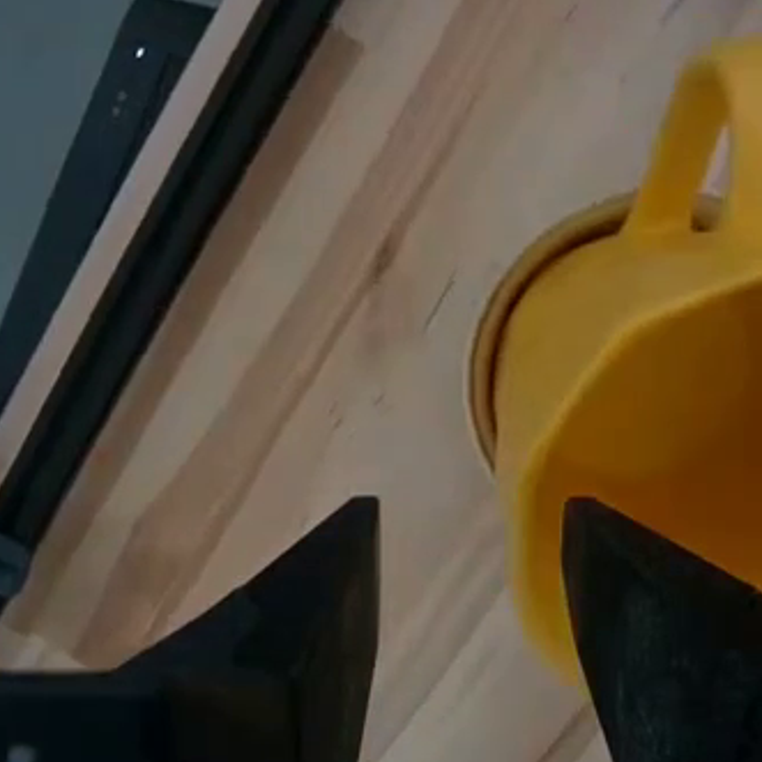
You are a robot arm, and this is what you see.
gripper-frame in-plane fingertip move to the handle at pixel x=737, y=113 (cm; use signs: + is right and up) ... 4.1, 5.9
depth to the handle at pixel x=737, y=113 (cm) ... 11.7
